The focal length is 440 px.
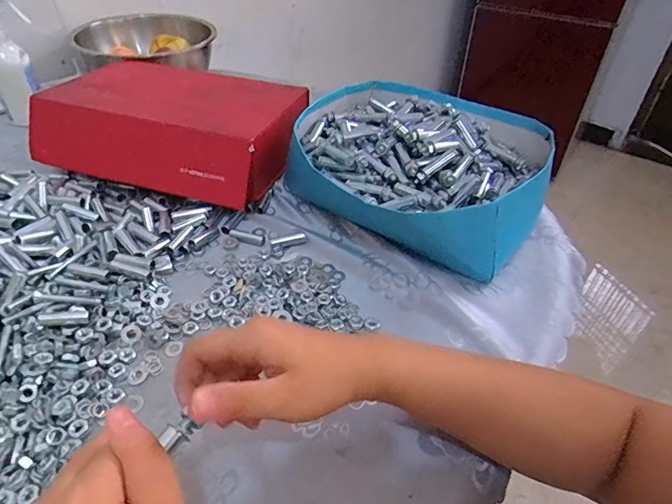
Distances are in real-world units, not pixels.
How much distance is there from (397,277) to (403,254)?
3.1 cm

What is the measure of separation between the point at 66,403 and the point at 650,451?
41.8 centimetres

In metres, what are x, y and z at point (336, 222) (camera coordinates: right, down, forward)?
(0.000, -0.035, 0.525)

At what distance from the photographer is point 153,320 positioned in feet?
1.316

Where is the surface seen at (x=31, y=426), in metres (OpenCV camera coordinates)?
(-0.221, 0.127, 0.321)

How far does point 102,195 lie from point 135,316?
217 millimetres

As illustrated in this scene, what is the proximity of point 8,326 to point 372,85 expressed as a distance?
1.659 feet

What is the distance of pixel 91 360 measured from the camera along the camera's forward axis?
1.190ft

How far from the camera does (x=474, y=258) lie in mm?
435

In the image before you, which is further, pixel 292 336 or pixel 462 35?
pixel 462 35

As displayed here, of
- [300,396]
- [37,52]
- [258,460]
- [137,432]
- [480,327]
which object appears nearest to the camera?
[137,432]

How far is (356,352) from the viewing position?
0.276 m

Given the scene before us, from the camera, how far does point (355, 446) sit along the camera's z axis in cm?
32.7

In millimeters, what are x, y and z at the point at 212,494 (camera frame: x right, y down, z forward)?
(-84, 164, 299)

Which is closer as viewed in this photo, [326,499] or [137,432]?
[137,432]

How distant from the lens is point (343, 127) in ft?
1.678

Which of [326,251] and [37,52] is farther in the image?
[37,52]

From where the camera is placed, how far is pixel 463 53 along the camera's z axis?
2030 millimetres

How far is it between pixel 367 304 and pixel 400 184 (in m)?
0.134

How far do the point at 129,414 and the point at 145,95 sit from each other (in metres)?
0.493

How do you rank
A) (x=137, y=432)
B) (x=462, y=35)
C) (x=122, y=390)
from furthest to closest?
(x=462, y=35) → (x=122, y=390) → (x=137, y=432)

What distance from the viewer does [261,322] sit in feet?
0.883

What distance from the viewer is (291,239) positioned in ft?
1.612
